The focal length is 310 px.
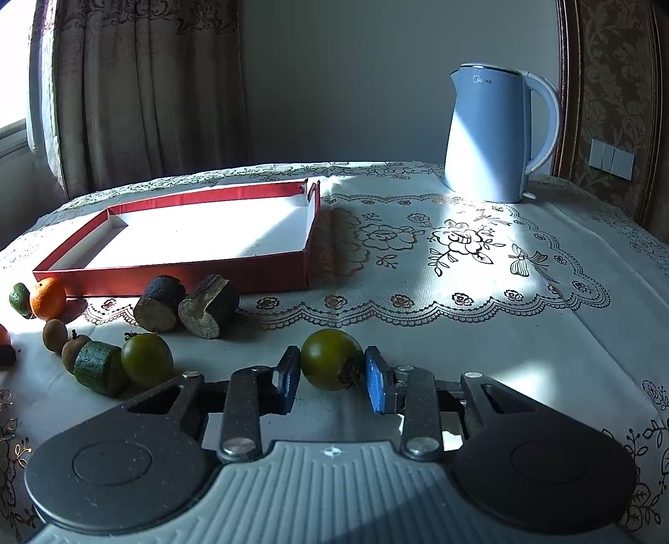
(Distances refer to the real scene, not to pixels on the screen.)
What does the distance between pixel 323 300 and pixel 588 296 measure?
264 mm

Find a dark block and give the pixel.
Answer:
[6, 355]

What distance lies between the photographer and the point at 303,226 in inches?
13.76

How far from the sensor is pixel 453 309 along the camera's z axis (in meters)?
0.232

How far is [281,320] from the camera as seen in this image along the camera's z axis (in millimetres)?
223

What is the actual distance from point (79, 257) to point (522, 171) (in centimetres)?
67.2

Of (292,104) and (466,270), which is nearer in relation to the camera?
(466,270)

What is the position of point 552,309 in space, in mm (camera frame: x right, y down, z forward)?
(192, 26, 222)

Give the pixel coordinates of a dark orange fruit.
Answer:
(2, 334)

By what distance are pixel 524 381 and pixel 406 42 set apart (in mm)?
1286

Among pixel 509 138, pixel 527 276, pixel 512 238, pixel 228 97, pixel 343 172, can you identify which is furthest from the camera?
pixel 228 97

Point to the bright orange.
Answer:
(47, 298)

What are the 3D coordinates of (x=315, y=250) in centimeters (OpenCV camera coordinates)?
(-1.5, -2.8, 30.7)

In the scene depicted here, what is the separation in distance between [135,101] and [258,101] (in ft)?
1.925

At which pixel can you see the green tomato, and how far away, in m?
(331,358), 0.131 m

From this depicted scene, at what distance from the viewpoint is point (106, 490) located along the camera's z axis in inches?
1.37

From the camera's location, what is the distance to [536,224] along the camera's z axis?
1.242 feet

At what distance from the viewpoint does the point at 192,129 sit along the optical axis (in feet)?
3.278

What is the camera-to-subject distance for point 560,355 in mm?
178

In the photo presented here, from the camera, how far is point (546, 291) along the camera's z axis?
242 mm
